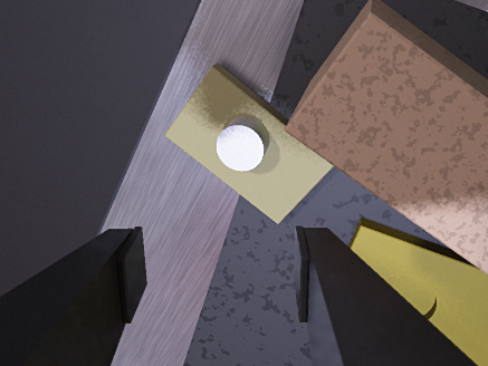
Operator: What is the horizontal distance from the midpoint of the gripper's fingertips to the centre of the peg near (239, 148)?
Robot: 0.7in
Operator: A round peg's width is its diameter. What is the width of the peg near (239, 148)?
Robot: 0.8in
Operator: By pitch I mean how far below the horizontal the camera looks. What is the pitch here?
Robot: 61°
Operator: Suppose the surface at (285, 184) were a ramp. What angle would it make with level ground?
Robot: 0°
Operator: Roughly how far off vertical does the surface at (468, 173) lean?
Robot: 90°
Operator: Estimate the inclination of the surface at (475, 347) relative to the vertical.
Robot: 90°
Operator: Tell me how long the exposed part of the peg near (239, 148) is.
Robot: 0.5in
